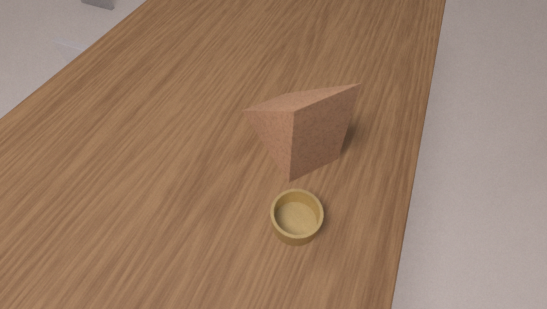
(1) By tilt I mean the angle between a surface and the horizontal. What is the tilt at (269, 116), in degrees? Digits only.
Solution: 90
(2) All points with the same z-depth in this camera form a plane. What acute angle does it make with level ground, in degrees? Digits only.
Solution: 34
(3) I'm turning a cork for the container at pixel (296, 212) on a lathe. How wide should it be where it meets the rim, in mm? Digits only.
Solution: 44
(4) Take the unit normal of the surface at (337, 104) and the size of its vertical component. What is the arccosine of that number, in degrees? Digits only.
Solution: 90
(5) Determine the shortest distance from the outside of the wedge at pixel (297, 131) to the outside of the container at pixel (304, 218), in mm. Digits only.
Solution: 21
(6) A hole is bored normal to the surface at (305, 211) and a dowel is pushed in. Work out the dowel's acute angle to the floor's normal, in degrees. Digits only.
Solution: 0
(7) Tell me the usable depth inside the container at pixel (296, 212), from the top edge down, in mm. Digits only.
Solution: 23
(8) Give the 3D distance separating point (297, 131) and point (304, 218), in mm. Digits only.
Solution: 96
